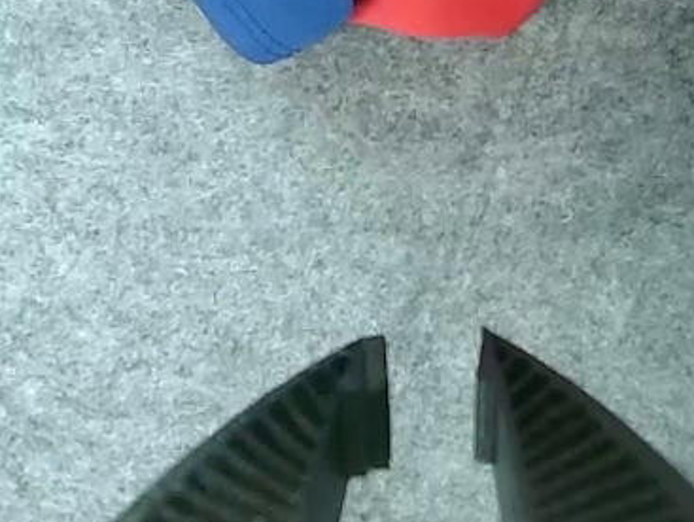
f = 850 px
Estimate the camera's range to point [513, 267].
It's roughly 224 mm from the lens.
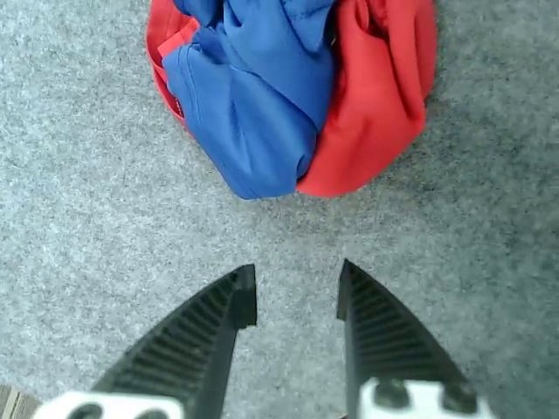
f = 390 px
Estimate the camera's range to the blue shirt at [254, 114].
It's roughly 178 mm from the lens.
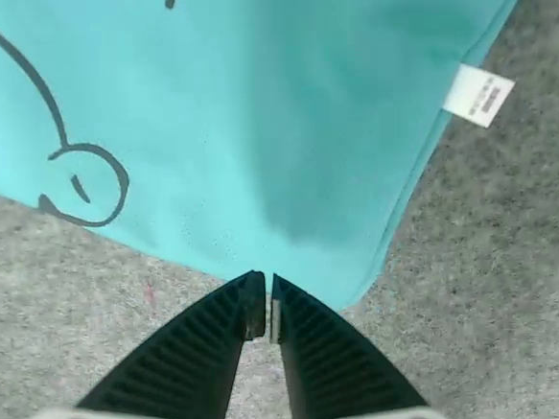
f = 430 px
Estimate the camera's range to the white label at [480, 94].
It's roughly 142 mm from the lens.
